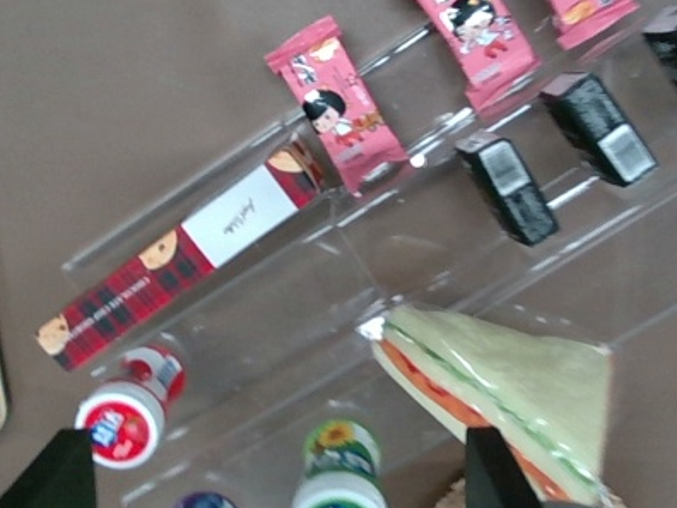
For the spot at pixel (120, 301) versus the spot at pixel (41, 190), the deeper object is the spot at pixel (41, 190).
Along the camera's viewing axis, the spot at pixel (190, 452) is 0.63 m out.
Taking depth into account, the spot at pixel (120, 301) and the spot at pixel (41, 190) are 0.17 m apart.
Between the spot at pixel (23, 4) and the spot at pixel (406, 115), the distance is 0.33 m.
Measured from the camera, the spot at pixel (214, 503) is 0.46 m away.
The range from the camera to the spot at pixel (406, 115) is 0.54 m.
